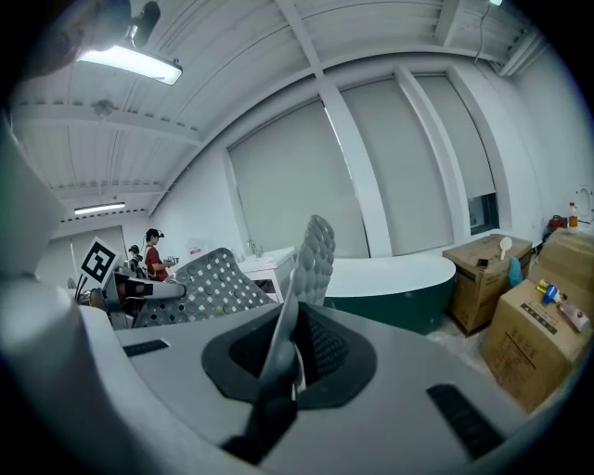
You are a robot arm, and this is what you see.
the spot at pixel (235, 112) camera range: 139.5 centimetres.
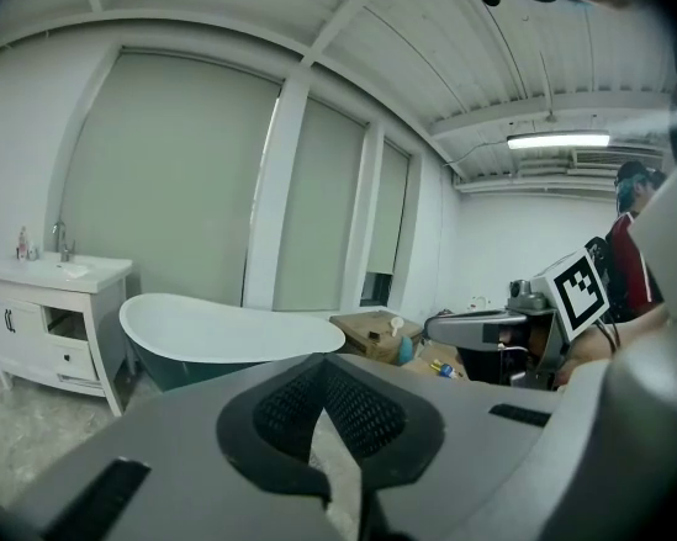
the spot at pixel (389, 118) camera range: 174.5 centimetres.
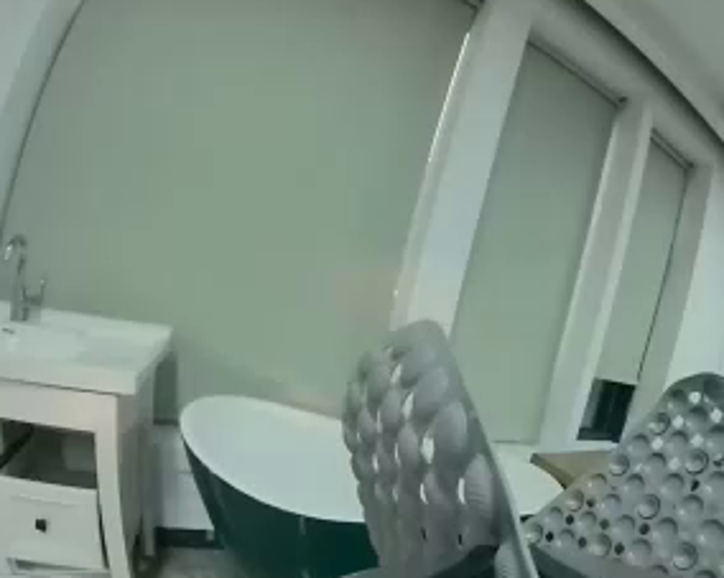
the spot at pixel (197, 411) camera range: 106.7 centimetres.
